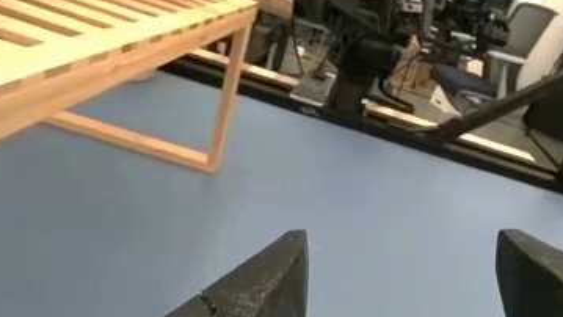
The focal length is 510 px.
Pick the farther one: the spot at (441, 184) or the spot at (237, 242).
spot at (441, 184)
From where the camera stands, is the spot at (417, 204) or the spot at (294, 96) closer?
spot at (417, 204)
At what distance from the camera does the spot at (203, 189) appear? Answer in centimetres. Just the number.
51.2
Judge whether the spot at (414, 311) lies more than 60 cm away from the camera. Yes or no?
no
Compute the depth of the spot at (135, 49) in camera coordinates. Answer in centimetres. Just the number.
24.4
